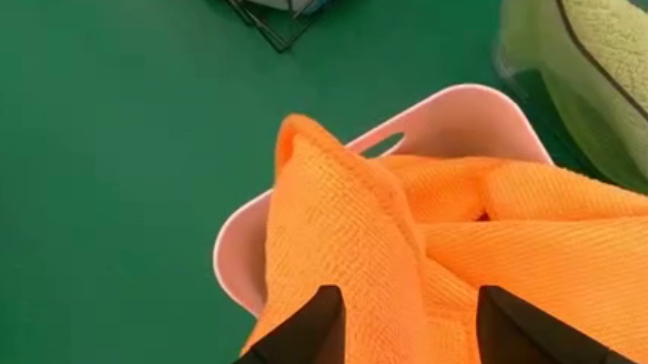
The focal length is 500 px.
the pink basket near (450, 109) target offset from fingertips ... right by 0.025 m, up by 0.030 m and forward by 0.119 m
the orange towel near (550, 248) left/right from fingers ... right by 0.054 m
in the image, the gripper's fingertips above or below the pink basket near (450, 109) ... below
